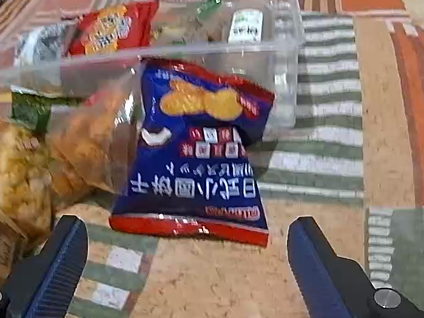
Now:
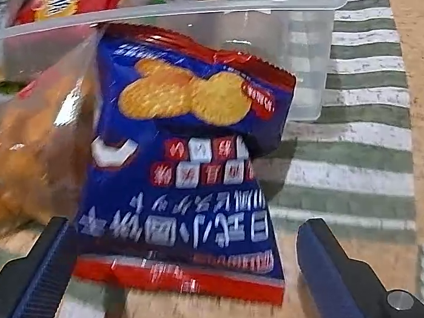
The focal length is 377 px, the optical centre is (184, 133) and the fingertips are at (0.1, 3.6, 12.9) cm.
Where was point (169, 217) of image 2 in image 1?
[190, 178]
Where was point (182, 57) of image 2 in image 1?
[198, 79]
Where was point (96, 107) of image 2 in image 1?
[142, 110]
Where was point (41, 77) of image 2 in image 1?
[99, 93]
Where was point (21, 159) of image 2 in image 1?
[86, 148]
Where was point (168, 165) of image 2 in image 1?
[190, 143]
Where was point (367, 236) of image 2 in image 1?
[328, 202]
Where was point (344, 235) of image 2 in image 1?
[311, 201]
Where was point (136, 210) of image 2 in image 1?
[169, 172]
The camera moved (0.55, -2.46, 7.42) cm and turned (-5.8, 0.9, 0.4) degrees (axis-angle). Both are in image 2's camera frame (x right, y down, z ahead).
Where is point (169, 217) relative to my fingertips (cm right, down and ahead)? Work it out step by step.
Match in image 1: (190, 178)
Lens distortion: small
Corrected for the turn = (190, 178) rotated by (5.8, -0.9, -0.4) degrees = (184, 140)
Disparity in y = 140 - 217 = -77 px
Pixels from centre = 140 - 133 = 7 px
Depth = (focal length × move down - pixels from centre × move ahead) / disparity = (377 × (-2.46) - 7 × 7.42) / (-77) = (-927.42 - 51.94) / (-77) = -979.36 / (-77) = 12.7 cm
Right of the camera = (x - centre x) × depth / focal length = (169 - 184) × 12.7 / 377 = -0.5 cm
Down from the camera = (y - centre y) × depth / focal length = (217 - 133) × 12.7 / 377 = 2.8 cm
Offset = (right, down, depth) - fingertips = (-0.5, 2.8, 12.7) - (0.1, 3.6, 12.9) = (-0.6, -0.8, -0.2) cm
Between the fingers? yes
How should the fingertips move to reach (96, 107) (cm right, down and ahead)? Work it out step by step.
Match in image 1: (142, 110)
Lens distortion: small
Corrected for the turn = (142, 110) rotated by (5.8, -0.9, -0.4) degrees = (135, 72)
Disparity in x = 135 - 96 = 39 px
Pixels from centre = 135 - 184 = -49 px
Depth = (focal length × move right - pixels from centre × move ahead) / disparity = (377 × 0.55 - (-49) × 7.42) / 39 = (207.35 - (-363.58)) / 39 = 570.93 / 39 = 14.6 cm
Right of the camera = (x - centre x) × depth / focal length = (96 - 184) × 14.6 / 377 = -3.4 cm
Down from the camera = (y - centre y) × depth / focal length = (107 - 133) × 14.6 / 377 = -1.0 cm
Offset = (right, down, depth) - fingertips = (-3.4, -1.0, 14.6) - (0.1, 3.6, 12.9) = (-3.5, -4.6, 1.7) cm
Between the fingers? no
